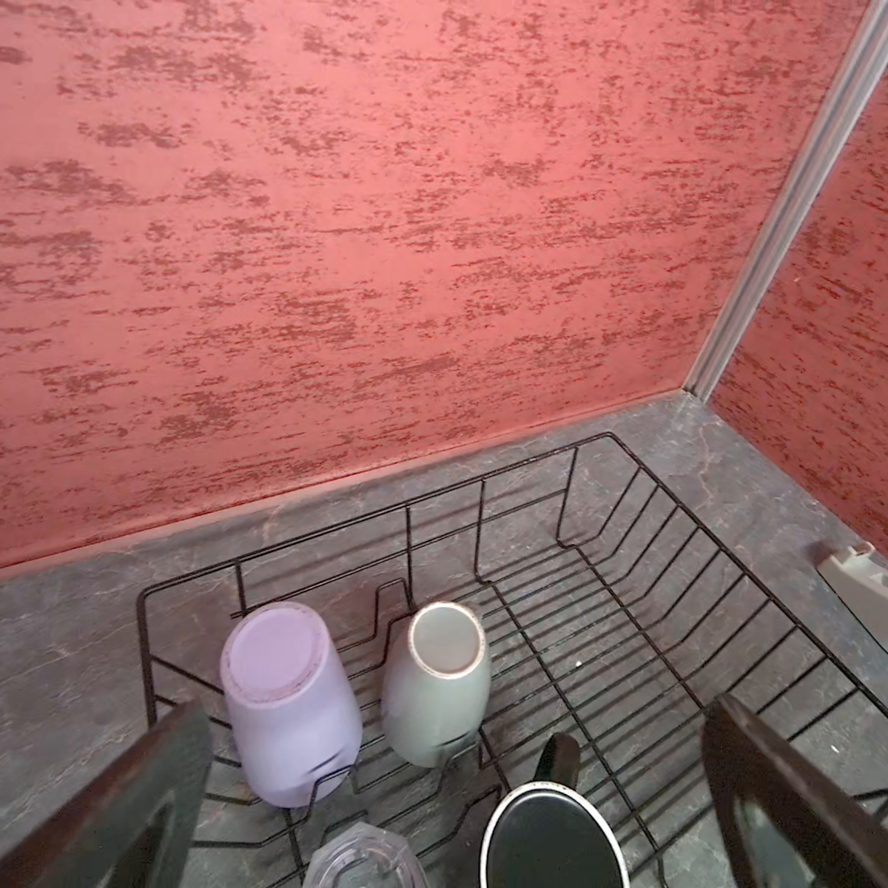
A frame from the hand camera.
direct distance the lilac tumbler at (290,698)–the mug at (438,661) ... 0.094 metres.
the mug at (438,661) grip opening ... 0.073 metres.
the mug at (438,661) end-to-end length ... 0.116 metres.
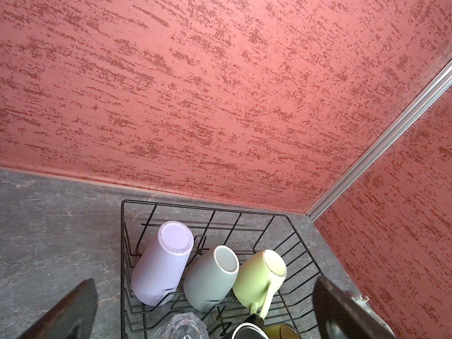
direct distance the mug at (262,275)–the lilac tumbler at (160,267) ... 0.208 metres.
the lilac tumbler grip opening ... 0.069 metres.
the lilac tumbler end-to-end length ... 0.142 metres.
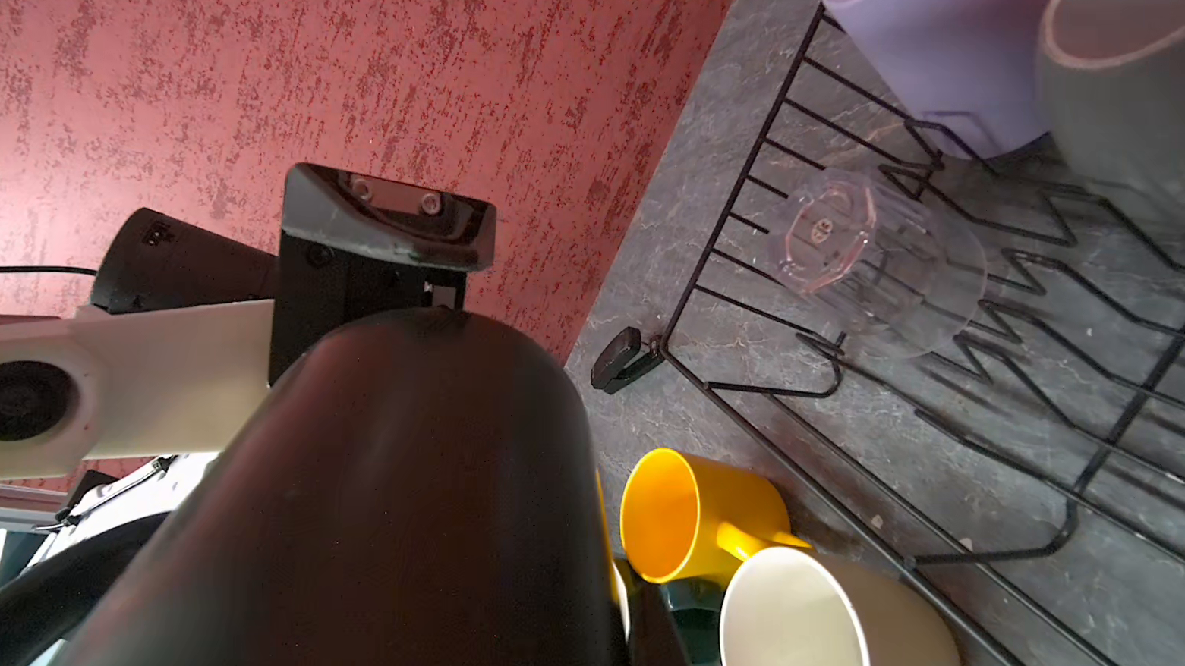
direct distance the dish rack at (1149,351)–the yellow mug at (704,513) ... 0.228 metres.
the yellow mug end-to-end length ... 0.117 metres.
